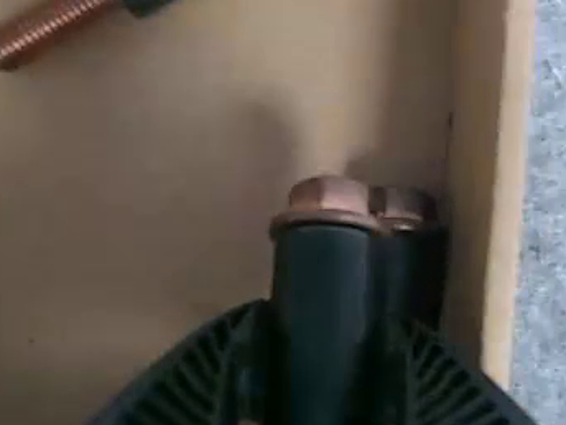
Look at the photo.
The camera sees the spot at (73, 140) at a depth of 17.3 cm.
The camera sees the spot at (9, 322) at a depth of 16.7 cm.
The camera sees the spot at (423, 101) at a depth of 17.0 cm.
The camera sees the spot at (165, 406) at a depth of 10.0 cm.
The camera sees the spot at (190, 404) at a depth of 10.1 cm.
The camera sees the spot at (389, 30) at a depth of 17.4 cm.
